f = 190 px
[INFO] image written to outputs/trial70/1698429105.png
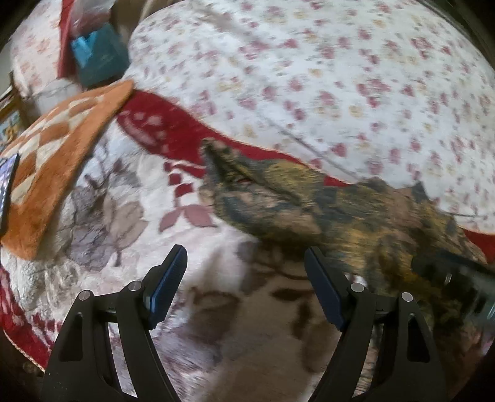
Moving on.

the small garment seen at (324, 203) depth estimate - 9.6 inches.
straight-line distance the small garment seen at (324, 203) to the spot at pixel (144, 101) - 14.2 inches.
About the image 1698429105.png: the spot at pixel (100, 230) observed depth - 7.8 inches.
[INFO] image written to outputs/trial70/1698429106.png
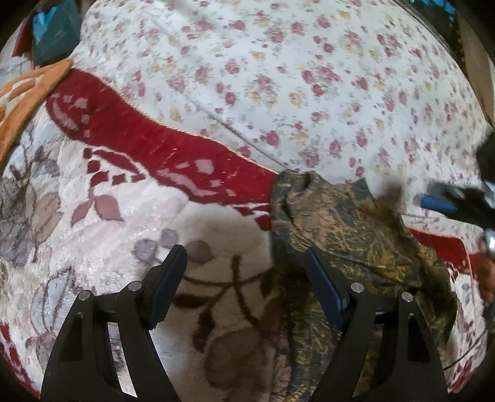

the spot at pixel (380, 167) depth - 11.7 inches.
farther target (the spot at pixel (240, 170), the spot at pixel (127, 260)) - The spot at pixel (240, 170).
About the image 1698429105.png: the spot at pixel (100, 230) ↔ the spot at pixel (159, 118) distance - 8.3 inches.
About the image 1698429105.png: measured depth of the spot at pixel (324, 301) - 3.0 inches.
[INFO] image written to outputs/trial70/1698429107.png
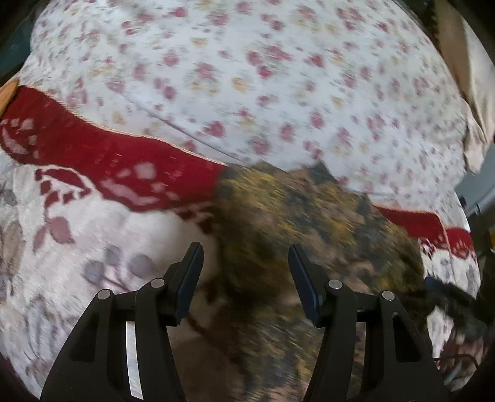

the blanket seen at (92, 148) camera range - 8.6 inches.
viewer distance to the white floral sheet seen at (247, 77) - 9.7 inches.
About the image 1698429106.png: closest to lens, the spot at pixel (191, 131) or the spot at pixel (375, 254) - The spot at pixel (375, 254).
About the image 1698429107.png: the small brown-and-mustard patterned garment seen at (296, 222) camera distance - 9.5 inches.
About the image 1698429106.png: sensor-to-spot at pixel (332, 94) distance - 10.4 inches.
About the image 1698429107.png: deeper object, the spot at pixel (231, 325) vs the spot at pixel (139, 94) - The spot at pixel (139, 94).
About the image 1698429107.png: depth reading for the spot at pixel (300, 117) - 11.0 inches.
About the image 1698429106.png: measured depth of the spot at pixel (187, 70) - 10.3 inches.
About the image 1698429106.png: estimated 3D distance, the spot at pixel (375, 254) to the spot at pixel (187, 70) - 16.4 inches.
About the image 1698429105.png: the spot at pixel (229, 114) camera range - 13.6 inches.
